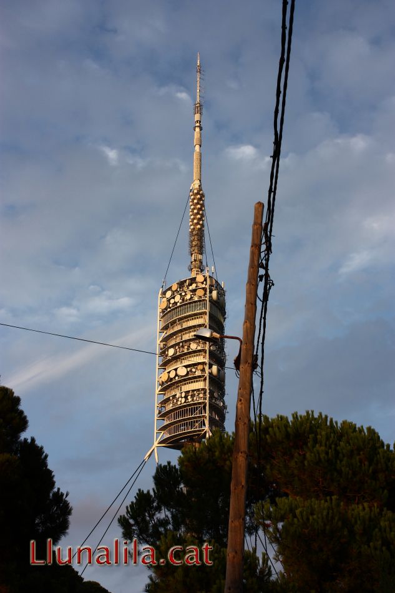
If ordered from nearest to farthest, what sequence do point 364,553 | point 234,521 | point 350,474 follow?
point 234,521
point 364,553
point 350,474

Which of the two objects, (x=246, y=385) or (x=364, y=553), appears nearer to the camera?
(x=246, y=385)

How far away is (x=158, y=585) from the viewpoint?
2558 cm

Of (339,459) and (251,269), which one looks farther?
(339,459)

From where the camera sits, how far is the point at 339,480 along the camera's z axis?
28438 mm

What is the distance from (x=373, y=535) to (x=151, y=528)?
1229cm

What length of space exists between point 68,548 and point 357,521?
42.6 ft

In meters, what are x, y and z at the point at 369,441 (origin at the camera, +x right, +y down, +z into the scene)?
(7.44, 6.26, 29.28)

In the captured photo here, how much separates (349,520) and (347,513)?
0.36m

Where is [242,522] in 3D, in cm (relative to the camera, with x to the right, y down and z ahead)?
(85, 427, 1279)

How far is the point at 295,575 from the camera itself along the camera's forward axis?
79.6ft

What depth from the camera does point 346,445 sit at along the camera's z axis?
29.1 meters

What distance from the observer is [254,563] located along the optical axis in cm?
2445

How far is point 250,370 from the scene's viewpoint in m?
14.1

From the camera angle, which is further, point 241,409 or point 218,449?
point 218,449

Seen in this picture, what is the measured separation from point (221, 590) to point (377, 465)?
8.96 meters

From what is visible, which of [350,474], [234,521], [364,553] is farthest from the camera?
[350,474]

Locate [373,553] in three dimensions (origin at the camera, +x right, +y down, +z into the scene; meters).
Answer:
(5.99, 8.74, 23.00)

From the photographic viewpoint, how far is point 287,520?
78.7 feet

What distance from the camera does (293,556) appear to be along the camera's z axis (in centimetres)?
2392

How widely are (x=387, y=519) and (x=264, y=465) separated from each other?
7.95 metres

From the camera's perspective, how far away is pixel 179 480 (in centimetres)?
3388

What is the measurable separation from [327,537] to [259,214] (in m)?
13.6
